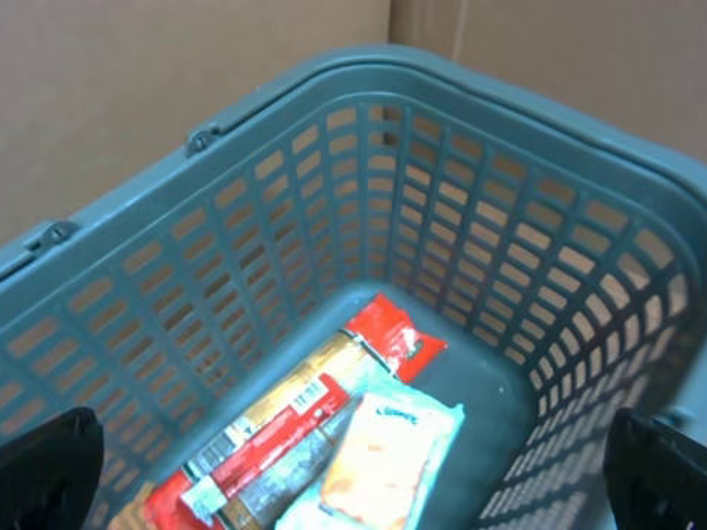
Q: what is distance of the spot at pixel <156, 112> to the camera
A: Approximately 39.8 cm.
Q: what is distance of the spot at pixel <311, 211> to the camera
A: Approximately 40.2 cm.
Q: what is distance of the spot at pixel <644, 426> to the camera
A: Approximately 8.1 cm.
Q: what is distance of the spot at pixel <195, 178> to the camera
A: Approximately 29.5 cm.
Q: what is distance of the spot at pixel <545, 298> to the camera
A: Approximately 38.7 cm.
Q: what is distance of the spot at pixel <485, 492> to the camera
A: Approximately 39.6 cm.
